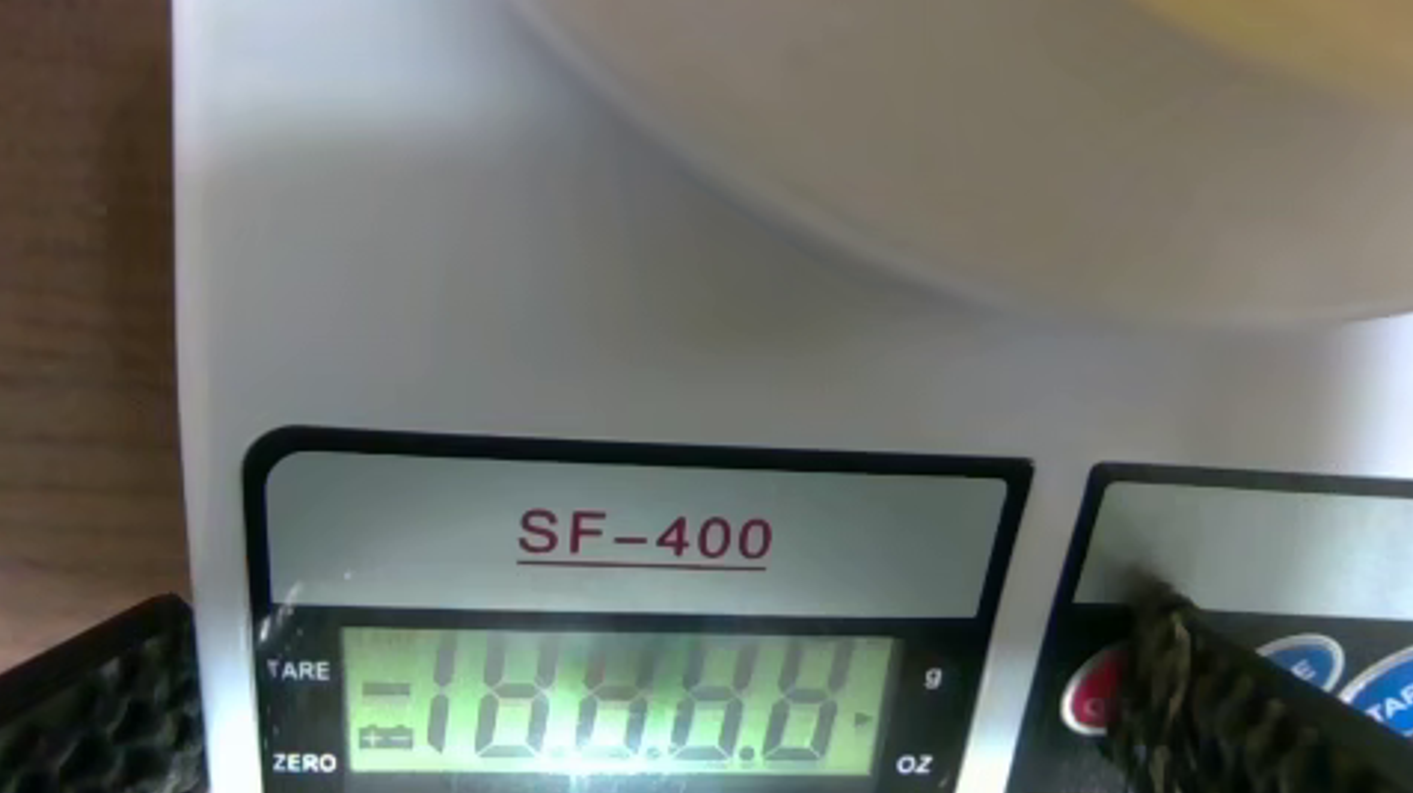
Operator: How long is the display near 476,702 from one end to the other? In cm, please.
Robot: Estimated 5.1 centimeters.
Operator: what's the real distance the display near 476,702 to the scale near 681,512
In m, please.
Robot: Just about 0.027 meters.
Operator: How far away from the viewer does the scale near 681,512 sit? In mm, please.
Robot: That's 84 millimeters.
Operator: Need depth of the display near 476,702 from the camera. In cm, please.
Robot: Looks like 8.9 centimeters.
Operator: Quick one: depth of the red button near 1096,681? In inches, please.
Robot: About 3.7 inches.
